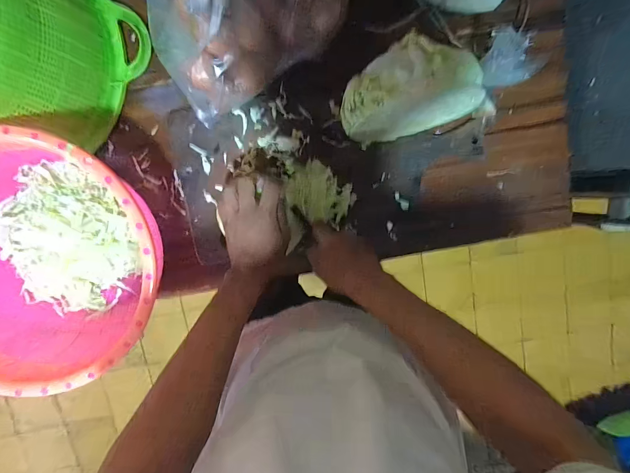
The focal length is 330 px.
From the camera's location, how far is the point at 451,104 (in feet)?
1.440

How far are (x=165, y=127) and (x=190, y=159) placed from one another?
6.0cm

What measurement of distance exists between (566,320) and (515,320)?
21.1 cm

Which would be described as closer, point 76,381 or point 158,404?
point 158,404

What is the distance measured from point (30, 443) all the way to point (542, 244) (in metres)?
2.254

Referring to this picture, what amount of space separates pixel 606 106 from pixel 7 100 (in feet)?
2.757

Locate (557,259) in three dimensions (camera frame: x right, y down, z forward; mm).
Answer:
(992, 96, 1329)

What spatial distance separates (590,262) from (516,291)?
12.27 inches

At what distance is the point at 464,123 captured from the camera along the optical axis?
52.2 cm

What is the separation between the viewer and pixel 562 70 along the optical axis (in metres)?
0.519

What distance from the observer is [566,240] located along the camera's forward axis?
1288mm

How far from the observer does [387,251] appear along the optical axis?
0.547 m

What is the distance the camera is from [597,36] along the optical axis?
518 millimetres

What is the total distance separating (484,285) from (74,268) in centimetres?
129.0

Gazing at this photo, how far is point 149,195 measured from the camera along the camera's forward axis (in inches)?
20.66

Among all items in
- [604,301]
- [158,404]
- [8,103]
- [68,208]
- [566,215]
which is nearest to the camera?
[158,404]

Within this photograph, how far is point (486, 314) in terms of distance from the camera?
1289 mm

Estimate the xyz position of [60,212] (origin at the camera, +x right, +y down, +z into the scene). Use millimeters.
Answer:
(-350, -33, 448)

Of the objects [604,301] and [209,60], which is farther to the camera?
[604,301]

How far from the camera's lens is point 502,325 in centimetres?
127.8

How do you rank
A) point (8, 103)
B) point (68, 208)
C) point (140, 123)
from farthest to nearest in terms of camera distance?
1. point (140, 123)
2. point (68, 208)
3. point (8, 103)

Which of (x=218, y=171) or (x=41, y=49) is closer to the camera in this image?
(x=41, y=49)

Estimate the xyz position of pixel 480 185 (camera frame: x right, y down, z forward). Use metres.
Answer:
(0.278, -0.086, 0.546)
